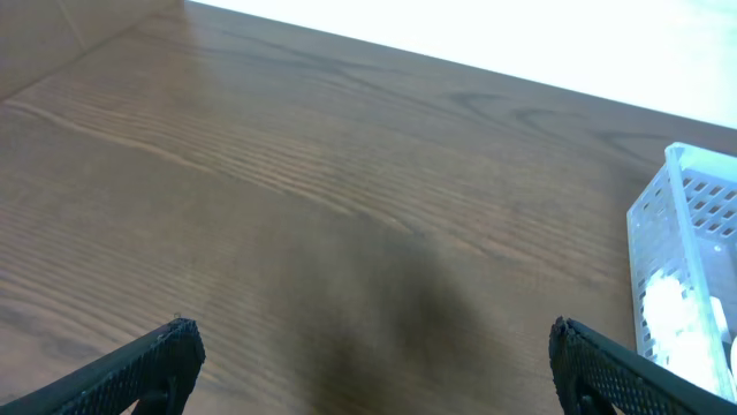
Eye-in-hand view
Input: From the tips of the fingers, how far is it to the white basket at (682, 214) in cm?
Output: 31.8
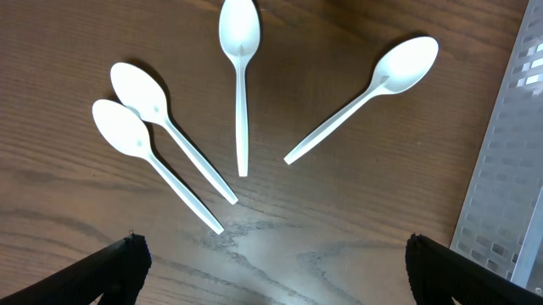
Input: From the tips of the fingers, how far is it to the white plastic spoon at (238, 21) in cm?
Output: 21.8
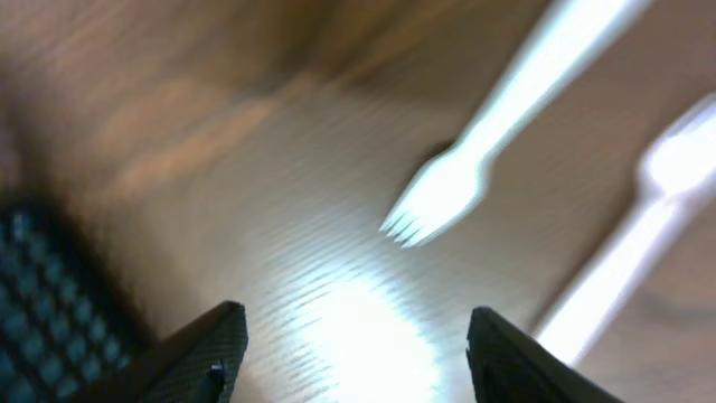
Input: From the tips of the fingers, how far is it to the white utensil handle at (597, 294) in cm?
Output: 17.3
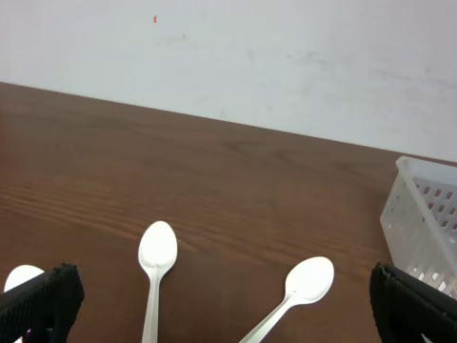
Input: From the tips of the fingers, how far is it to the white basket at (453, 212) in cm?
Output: 41.0
